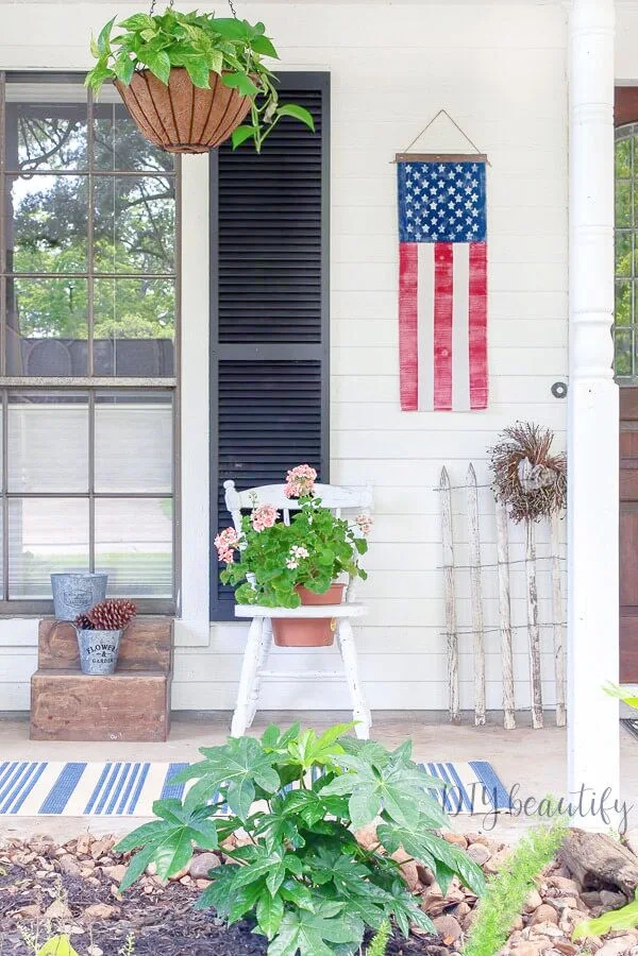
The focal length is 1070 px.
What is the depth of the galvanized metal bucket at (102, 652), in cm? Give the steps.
Edge pixels: (99, 630), (99, 676)
Actual span ~ 16.9 cm
Span in pixels = 676 - 630 = 46 px
Distance from the camera = focal length * actual span / span in pixels = 1070 * 16.9 / 46 = 393.1 cm
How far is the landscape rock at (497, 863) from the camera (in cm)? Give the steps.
Edge pixels: (506, 847), (487, 875)
Actual span ~ 7.5 cm
Span in pixels = sqrt((506 - 487)**2 + (875 - 847)**2) = 34 px
Distance from the camera = focal length * actual span / span in pixels = 1070 * 7.5 / 34 = 236.0 cm
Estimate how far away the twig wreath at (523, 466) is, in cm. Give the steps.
Edge pixels: (527, 422), (527, 522)
Actual span ~ 38.6 cm
Span in pixels = 522 - 422 = 100 px
Distance from the camera = focal length * actual span / span in pixels = 1070 * 38.6 / 100 = 413.0 cm
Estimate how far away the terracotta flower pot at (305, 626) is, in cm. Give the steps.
Edge pixels: (272, 620), (334, 620)
Actual span ~ 22.2 cm
Span in pixels = 334 - 272 = 62 px
Distance from the camera = focal length * actual span / span in pixels = 1070 * 22.2 / 62 = 383.1 cm
